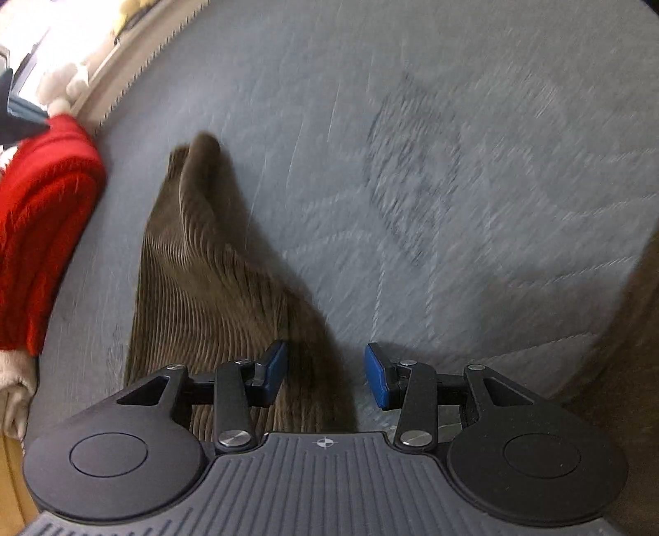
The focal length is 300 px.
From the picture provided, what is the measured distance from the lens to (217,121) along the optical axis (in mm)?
347

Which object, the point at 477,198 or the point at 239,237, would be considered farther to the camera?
the point at 239,237

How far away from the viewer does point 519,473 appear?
4.3 centimetres

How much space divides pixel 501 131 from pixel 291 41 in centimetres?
32.2

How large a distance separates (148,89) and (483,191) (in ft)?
2.741

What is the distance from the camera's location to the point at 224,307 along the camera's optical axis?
196 millimetres

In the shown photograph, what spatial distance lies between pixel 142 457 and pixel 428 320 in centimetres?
15.6

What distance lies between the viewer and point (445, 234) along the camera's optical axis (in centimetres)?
17.7

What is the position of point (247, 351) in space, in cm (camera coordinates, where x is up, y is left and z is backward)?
(-4.6, 4.6, -18.4)

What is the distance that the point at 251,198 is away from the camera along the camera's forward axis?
0.874 ft

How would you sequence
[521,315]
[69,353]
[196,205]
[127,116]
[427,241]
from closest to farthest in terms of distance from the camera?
[521,315] < [427,241] < [196,205] < [69,353] < [127,116]

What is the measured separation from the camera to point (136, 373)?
26.2 centimetres

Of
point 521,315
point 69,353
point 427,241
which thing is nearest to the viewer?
point 521,315

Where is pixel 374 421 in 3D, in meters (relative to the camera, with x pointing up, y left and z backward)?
(-0.082, -0.029, -0.161)

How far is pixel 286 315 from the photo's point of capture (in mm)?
189

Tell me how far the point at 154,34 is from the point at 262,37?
769mm

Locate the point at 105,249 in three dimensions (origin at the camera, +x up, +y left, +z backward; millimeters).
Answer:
(44, 356, -418)

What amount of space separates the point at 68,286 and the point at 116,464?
2.210ft

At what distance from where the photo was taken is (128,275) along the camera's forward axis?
13.72 inches

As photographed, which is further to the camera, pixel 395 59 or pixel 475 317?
pixel 395 59

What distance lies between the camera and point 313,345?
0.620ft

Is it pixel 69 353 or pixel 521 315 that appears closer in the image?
pixel 521 315

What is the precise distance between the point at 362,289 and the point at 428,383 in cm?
11.4
